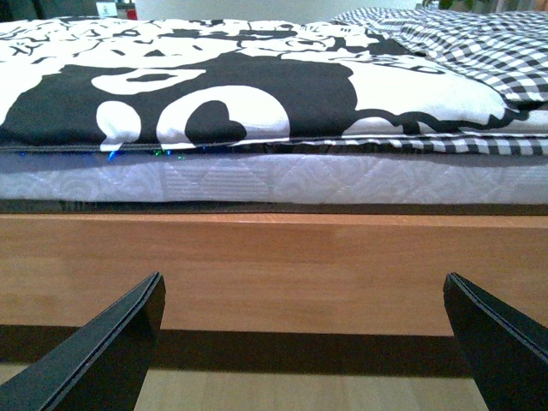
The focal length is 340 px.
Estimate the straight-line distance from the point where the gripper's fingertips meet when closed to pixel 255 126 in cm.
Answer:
21.4

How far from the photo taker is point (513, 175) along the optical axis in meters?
0.317

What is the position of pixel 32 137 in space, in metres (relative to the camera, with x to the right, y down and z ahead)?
(-0.211, -0.063, 0.295)

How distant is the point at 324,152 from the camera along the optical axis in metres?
0.307

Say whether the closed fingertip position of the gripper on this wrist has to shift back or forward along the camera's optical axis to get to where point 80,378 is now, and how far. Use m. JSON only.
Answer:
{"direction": "back", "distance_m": 0.038}

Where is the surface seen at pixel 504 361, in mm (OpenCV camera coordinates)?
(52, 35, 76)

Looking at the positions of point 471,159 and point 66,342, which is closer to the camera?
point 66,342

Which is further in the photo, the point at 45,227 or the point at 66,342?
the point at 45,227

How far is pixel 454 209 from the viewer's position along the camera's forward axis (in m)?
0.328

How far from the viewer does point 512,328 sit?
74 mm

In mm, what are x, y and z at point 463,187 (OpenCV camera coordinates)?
(182, -20, 324)

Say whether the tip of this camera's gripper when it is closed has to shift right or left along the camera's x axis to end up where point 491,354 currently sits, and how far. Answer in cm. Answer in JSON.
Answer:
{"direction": "right", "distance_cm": 4.4}

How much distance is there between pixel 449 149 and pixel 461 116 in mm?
34

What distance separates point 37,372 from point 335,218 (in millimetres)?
274

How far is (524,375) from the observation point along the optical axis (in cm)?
7.2

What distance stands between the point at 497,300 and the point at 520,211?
0.304 meters

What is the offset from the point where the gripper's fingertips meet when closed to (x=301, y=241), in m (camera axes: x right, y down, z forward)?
(0.018, 0.007, 0.216)

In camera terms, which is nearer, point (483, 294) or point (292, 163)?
point (483, 294)

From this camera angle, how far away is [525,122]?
1.004ft

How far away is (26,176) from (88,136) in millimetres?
81

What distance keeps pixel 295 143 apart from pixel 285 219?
0.069m

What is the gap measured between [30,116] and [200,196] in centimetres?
16.5

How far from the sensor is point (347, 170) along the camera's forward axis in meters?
0.313

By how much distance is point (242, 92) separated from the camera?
0.316 meters

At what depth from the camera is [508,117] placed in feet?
1.006
